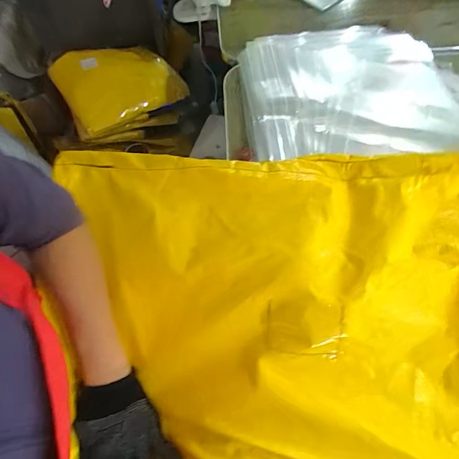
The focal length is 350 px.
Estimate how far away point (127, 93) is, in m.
0.80
